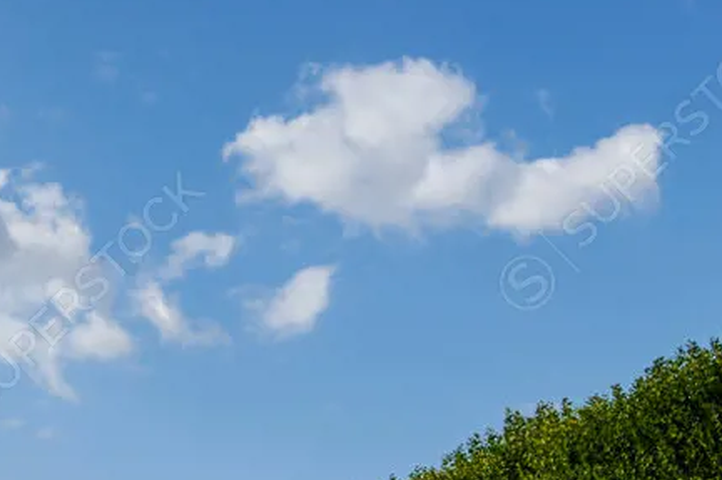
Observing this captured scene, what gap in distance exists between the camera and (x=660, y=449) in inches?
1398

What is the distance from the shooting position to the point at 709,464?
3469cm

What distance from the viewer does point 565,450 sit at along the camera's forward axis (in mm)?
38593

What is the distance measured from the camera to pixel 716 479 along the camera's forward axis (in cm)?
3423

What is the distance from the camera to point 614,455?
1465 inches

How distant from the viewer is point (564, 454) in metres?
38.5

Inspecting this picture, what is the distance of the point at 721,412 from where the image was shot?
34.7 meters

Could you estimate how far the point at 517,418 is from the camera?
42.7 m
